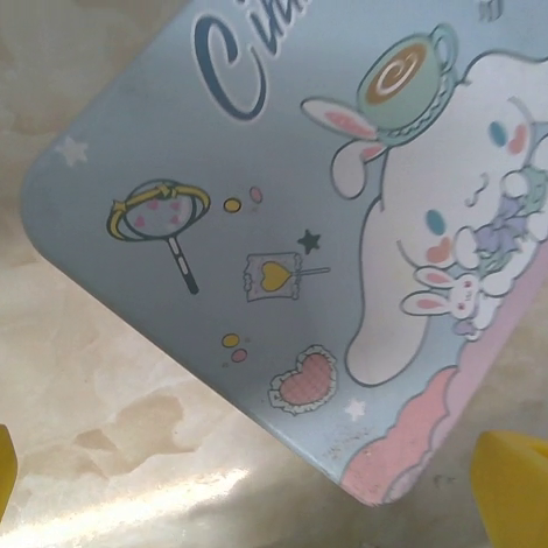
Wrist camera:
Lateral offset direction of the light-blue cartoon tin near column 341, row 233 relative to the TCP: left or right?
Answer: Pretty sure it's right.
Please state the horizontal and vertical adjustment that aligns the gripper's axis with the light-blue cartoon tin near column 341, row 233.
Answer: Move the gripper 2.4 cm right and 3.3 cm up.
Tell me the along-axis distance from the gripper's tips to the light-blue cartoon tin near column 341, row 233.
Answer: About 3.9 cm.
